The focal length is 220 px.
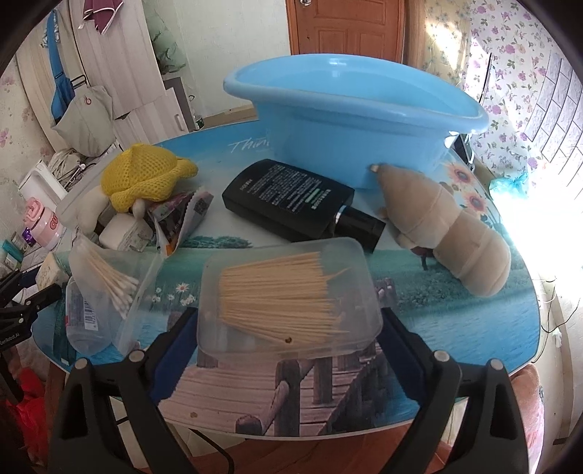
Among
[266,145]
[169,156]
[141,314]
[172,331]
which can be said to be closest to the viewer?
[172,331]

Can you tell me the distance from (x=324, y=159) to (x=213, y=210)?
4.06 inches

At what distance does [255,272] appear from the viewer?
0.118 metres

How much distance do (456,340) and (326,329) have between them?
0.315 ft

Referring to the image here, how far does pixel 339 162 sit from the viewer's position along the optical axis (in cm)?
15.4

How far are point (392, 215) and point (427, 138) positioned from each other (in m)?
0.060

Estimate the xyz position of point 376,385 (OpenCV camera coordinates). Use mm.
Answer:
(49, 79, 101)

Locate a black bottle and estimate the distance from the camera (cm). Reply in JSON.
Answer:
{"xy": [292, 197], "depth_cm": 15.4}

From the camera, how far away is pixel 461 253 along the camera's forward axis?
0.108 meters

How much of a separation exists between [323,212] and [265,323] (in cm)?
7.9

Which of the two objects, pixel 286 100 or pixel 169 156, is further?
pixel 169 156

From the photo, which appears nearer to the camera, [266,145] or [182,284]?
[182,284]

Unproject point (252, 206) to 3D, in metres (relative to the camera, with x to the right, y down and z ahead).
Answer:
(-0.025, -0.027, 0.154)

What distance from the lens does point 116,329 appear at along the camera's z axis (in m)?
0.125

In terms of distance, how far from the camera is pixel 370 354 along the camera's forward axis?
0.112m

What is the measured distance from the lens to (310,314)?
10.1 centimetres

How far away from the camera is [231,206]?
16.8 cm

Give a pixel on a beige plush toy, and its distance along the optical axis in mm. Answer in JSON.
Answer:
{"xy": [445, 226], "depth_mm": 116}

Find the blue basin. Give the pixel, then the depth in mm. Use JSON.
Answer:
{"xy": [350, 109], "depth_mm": 92}

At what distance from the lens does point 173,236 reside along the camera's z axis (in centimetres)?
15.4
